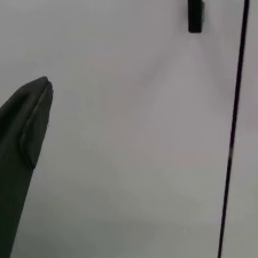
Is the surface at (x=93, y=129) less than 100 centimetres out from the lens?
yes
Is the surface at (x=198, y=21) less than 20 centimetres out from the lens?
no
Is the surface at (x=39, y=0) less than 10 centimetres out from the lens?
no
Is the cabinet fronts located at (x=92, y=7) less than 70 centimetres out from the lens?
yes
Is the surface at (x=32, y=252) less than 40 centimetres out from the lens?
no
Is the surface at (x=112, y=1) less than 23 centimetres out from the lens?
no
